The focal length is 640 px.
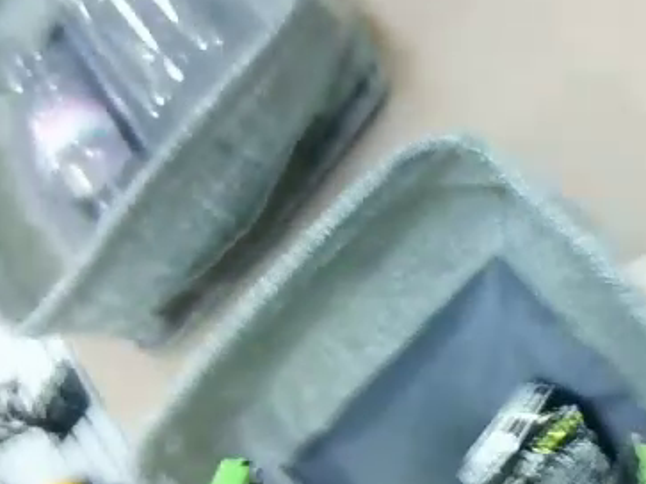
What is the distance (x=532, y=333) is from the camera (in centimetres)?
27.4

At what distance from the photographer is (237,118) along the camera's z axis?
0.264m

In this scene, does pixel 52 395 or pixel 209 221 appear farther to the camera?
pixel 52 395

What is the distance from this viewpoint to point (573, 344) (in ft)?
0.870

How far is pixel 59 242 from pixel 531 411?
0.296 meters

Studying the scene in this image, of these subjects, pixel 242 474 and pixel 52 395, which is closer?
pixel 242 474

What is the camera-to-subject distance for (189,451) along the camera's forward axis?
0.299 metres

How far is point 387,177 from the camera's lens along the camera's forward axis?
9.08 inches

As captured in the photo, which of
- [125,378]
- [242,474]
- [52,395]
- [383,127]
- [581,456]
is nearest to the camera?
[242,474]

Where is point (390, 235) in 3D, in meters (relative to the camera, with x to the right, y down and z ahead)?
(0.030, -0.003, 0.292)

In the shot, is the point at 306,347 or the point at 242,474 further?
the point at 306,347

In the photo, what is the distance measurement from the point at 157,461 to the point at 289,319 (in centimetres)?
9.1

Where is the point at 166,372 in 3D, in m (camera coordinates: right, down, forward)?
(-0.096, 0.077, 0.378)

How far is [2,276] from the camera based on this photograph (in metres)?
0.324

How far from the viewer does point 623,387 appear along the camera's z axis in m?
0.253

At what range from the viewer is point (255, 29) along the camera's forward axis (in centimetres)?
36.5

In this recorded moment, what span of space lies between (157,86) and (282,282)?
0.211 metres

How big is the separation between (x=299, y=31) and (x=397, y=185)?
76mm

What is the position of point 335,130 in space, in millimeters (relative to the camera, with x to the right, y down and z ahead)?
(5, -55, 319)

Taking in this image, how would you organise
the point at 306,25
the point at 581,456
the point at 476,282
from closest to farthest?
1. the point at 581,456
2. the point at 306,25
3. the point at 476,282

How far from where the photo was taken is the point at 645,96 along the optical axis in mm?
271

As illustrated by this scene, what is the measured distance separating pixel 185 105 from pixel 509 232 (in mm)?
214

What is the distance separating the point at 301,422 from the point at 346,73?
0.573 ft
